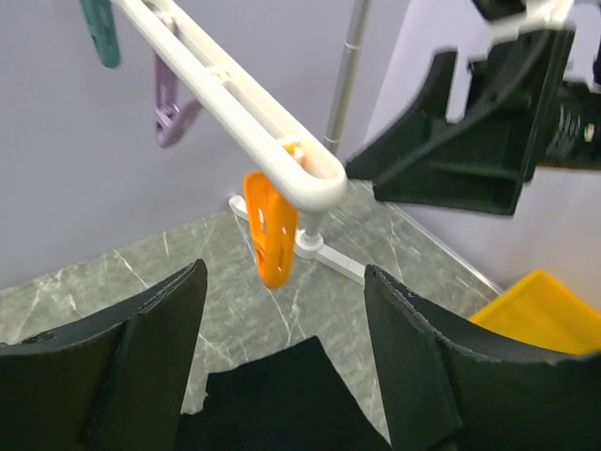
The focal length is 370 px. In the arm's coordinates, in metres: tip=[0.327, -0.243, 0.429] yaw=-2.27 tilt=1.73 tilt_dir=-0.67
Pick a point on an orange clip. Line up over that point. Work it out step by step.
Orange clip: pixel (272, 216)
Where the gripper would land: (284, 271)
Offset right in the picture ≈ -0.008 m
Offset up in the picture ≈ 0.026 m
Picture right, in the arm's axes = (cos(yaw), sin(yaw)) = (cos(-2.27), sin(-2.27)) = (-0.644, -0.765)
Picture up, in the arm's axes = (-sin(yaw), cos(yaw)) = (0.765, -0.644)
Move = offset right × picture right + offset up × picture up = -0.008 × (-0.644, -0.765) + 0.026 × (0.765, -0.644) = (0.025, -0.011) m
New position = tip + move = (0.327, -0.243) + (0.025, -0.011) = (0.352, -0.254) m
Length of the move = √(0.025² + (-0.011)²) = 0.027 m
Lined up to begin with (within 0.02 m)? 0.027 ≥ 0.02, so no
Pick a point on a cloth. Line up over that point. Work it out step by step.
Cloth: pixel (286, 399)
Where the gripper would land: (284, 271)
Offset right in the picture ≈ 0.058 m
Offset up in the picture ≈ 0.125 m (measured in the arm's xy plane; from this camera angle, the point appears below the landing spot)
Picture right, in the arm's axes = (cos(yaw), sin(yaw)) = (cos(-2.27), sin(-2.27)) = (-0.644, -0.765)
Picture up, in the arm's axes = (-sin(yaw), cos(yaw)) = (0.765, -0.644)
Move = offset right × picture right + offset up × picture up = 0.058 × (-0.644, -0.765) + 0.125 × (0.765, -0.644) = (0.058, -0.125) m
New position = tip + move = (0.327, -0.243) + (0.058, -0.125) = (0.385, -0.368) m
Length of the move = √(0.058² + (-0.125)²) = 0.138 m
Lined up to begin with (within 0.02 m)? 0.138 ≥ 0.02, so no
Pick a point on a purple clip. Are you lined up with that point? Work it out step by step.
Purple clip: pixel (174, 119)
Where the gripper would land: (284, 271)
Offset right in the picture ≈ -0.071 m
Offset up in the picture ≈ 0.102 m
Picture right, in the arm's axes = (cos(yaw), sin(yaw)) = (cos(-2.27), sin(-2.27)) = (-0.644, -0.765)
Picture up, in the arm's axes = (-sin(yaw), cos(yaw)) = (0.765, -0.644)
Move = offset right × picture right + offset up × picture up = -0.071 × (-0.644, -0.765) + 0.102 × (0.765, -0.644) = (0.124, -0.011) m
New position = tip + move = (0.327, -0.243) + (0.124, -0.011) = (0.451, -0.254) m
Length of the move = √(0.124² + (-0.011)²) = 0.124 m
Lined up (within 0.02 m)? 0.124 ≥ 0.02, so no
